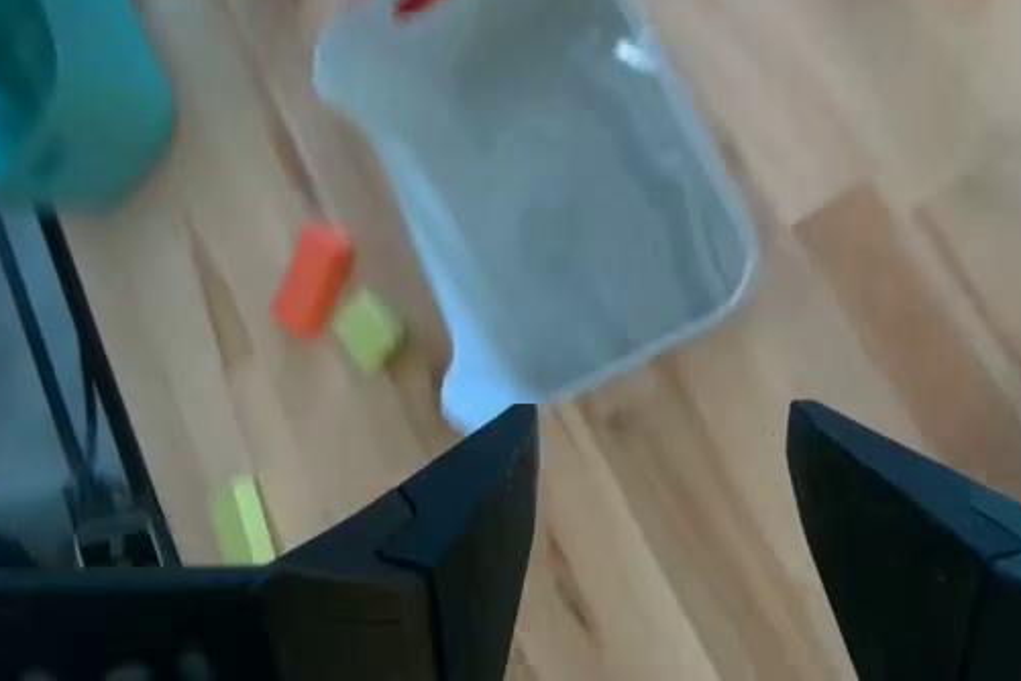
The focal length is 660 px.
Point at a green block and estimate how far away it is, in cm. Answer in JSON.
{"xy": [365, 325], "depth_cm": 36.2}
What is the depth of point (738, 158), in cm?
29.9
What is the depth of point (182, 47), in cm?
44.8
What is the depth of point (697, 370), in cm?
30.5
